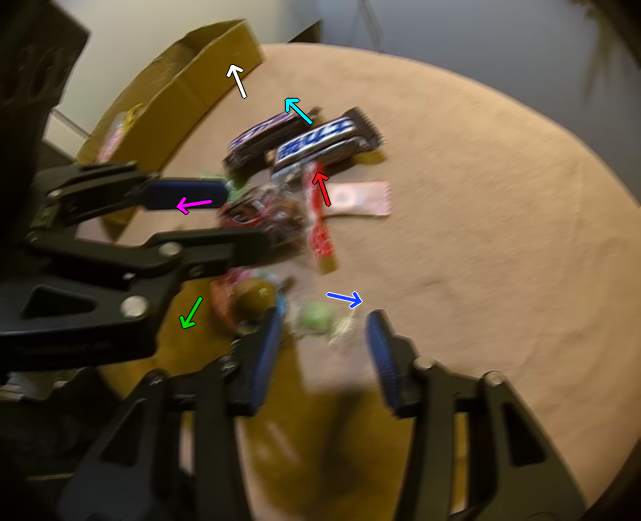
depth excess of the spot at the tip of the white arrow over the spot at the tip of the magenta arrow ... 70 millimeters
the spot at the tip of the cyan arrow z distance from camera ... 183 millimeters
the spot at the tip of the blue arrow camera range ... 129 millimeters
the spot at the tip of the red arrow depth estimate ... 140 millimeters
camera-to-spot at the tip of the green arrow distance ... 147 millimeters
